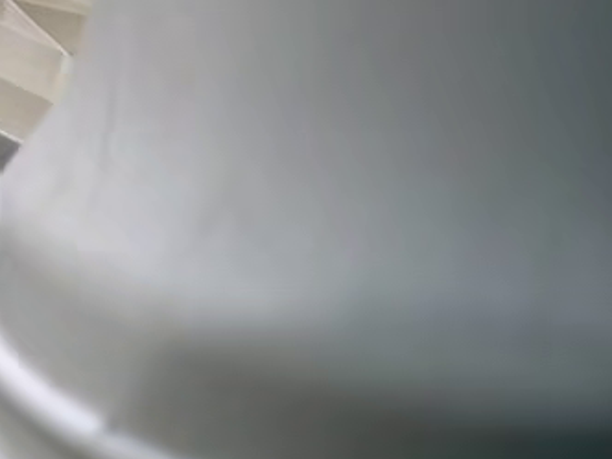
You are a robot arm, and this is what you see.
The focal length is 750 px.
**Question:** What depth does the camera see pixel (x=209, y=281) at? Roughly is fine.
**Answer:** 5 centimeters or so.

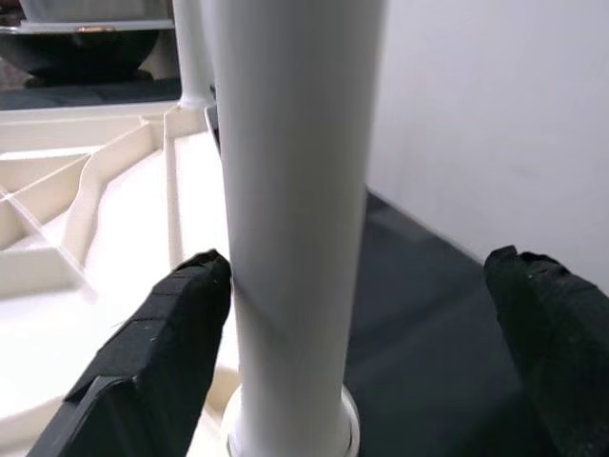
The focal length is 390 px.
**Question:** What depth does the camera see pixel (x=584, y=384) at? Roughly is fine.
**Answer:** 7 centimeters or so.

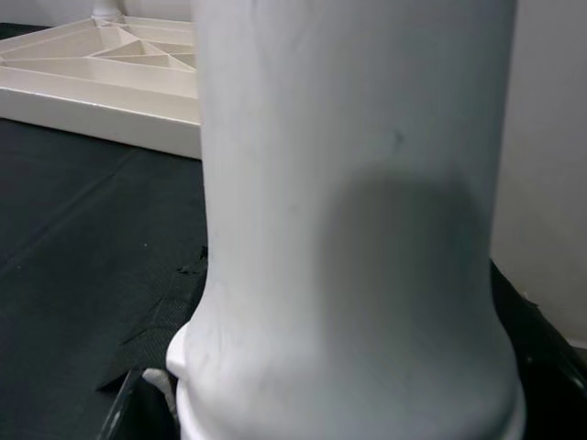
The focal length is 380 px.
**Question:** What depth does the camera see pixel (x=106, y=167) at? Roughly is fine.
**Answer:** 32 centimeters or so.

